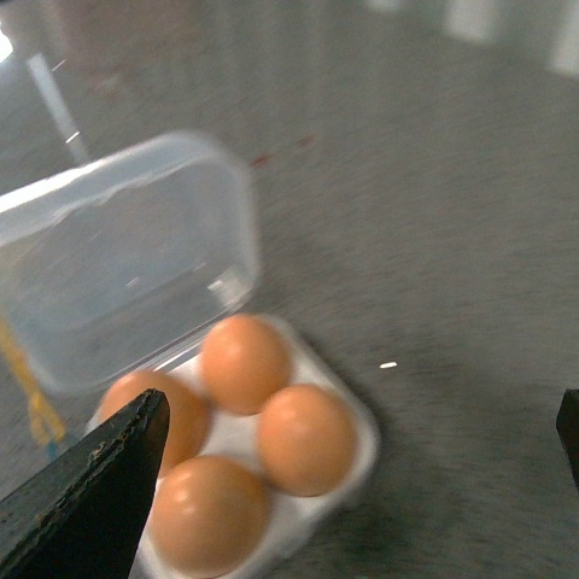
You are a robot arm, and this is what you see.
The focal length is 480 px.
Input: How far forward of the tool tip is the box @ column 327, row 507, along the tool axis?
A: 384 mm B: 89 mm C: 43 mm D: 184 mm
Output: C
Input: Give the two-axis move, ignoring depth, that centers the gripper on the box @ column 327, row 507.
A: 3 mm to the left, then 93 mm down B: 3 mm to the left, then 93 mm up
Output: A
